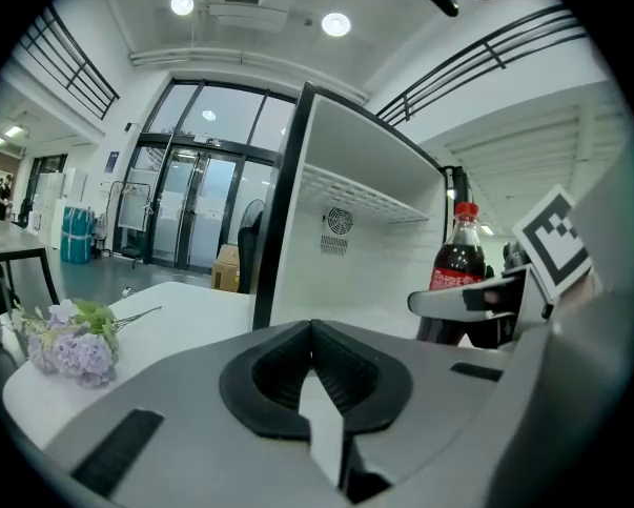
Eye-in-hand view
At what distance from the camera does the surface at (186, 209) appear?
Options: 2.5 m | 3.6 m
2.5 m
Is it the case that the surface at (267, 135) is closer to the camera than the surface at (401, 210)?
Options: No | Yes
No
how far between the surface at (180, 218) and the surface at (285, 114)
Options: 1.8 m | 3.3 m
3.3 m
the depth at the surface at (285, 114)?
Options: 2.9 m | 1.6 m | 0.9 m | 0.5 m
2.9 m
please estimate depth for the surface at (180, 218)
Options: 2.4 m | 4.5 m
2.4 m
the depth at the surface at (266, 149)?
Options: 6.0 m | 2.9 m
2.9 m
Could you tell me how far apart the surface at (178, 279) and the surface at (401, 210) really are?
Options: 5.0 m | 3.2 m
3.2 m
